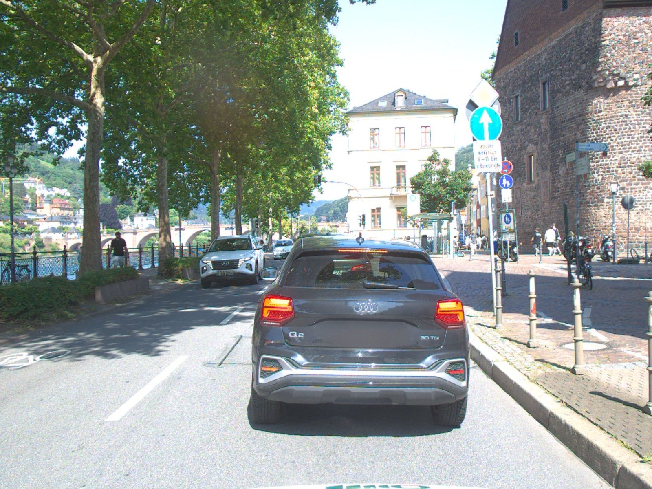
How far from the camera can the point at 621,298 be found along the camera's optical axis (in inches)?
515

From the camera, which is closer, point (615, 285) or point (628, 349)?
point (628, 349)

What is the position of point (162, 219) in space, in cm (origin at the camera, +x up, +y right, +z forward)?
(100, -674, 2735)

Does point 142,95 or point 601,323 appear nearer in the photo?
point 601,323

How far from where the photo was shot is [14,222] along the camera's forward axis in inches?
785

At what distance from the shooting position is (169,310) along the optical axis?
49.0 feet

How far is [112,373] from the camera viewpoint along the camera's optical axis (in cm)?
775

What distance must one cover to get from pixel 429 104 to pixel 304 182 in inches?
623

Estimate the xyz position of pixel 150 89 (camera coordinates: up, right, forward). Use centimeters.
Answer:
(498, -589, 2227)

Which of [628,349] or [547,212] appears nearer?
[628,349]

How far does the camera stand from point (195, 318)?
505 inches

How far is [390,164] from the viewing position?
6864 centimetres

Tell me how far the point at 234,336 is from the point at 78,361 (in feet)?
7.47

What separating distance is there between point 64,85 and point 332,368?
2086 centimetres

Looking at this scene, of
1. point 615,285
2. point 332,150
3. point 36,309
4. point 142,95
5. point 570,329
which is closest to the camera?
point 570,329

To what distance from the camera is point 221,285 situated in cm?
2250

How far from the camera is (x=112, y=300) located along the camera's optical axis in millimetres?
17422

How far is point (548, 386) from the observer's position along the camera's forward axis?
608 centimetres

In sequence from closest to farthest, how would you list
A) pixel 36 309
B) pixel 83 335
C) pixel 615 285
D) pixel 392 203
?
pixel 83 335, pixel 36 309, pixel 615 285, pixel 392 203

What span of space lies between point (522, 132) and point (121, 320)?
42.1 metres

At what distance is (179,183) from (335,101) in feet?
40.9

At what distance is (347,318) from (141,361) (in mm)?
4463

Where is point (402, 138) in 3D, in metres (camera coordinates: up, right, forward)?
(10.59, 8.06, 68.86)
